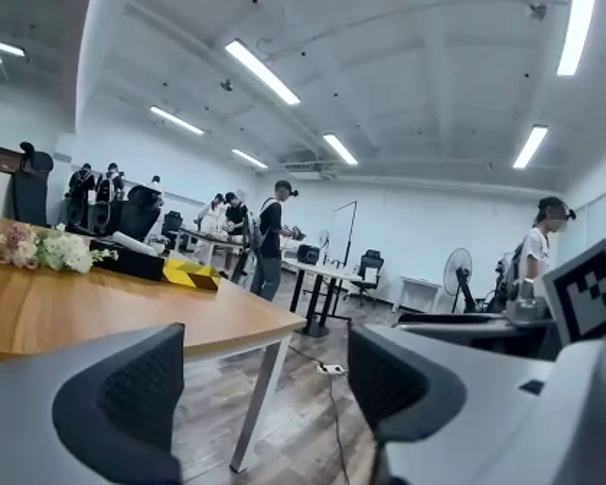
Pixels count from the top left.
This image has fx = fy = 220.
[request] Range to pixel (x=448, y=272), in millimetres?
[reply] 3520 millimetres.
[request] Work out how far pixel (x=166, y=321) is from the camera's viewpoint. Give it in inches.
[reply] 15.4 inches.
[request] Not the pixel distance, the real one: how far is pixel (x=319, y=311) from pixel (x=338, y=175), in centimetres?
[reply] 358.5 centimetres.
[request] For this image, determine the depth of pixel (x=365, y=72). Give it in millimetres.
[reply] 2823 millimetres.
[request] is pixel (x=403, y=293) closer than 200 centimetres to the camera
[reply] No.
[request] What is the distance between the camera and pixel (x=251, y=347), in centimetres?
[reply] 49.1 centimetres.
